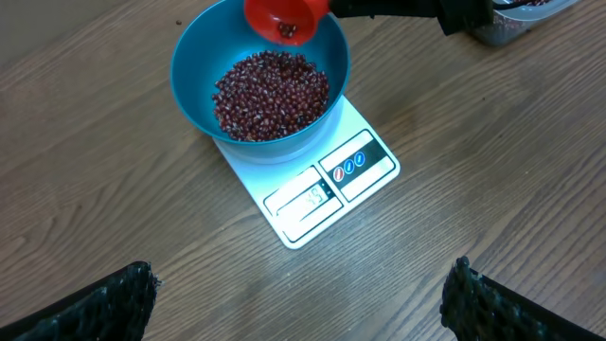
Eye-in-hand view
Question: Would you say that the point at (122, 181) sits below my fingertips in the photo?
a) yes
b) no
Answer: b) no

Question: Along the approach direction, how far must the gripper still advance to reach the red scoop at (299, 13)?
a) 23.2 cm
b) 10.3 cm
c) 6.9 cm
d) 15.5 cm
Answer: a) 23.2 cm

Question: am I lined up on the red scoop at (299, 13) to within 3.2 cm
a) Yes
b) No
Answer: b) No

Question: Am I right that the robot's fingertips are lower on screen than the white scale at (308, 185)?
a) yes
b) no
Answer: a) yes

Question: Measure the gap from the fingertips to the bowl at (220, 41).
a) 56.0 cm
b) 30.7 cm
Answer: b) 30.7 cm

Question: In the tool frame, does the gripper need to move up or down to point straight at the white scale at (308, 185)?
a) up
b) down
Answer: b) down

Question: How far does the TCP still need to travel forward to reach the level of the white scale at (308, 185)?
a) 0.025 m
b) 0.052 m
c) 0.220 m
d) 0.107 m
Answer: c) 0.220 m

